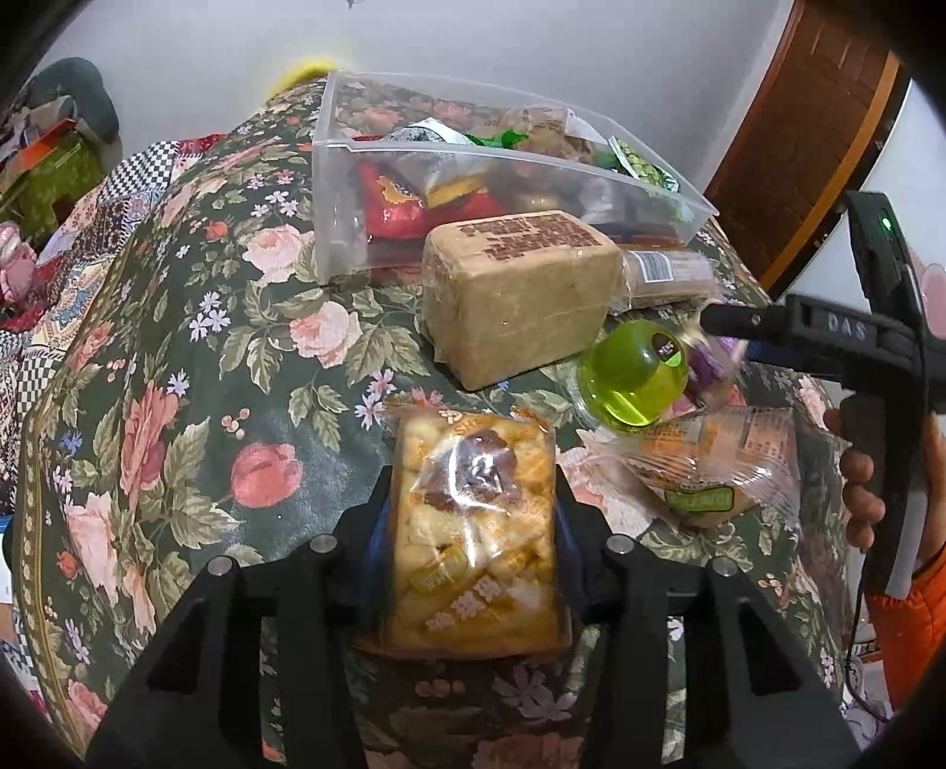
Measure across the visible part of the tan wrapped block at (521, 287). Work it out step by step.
True span: about 6.5 cm
Edge pixels: (512, 215), (533, 368)
Span in pixels = sqrt((533 - 512)^2 + (368 - 215)^2) = 154 px
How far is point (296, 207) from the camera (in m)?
0.194
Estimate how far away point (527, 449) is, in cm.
10.4
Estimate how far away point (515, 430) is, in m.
0.107
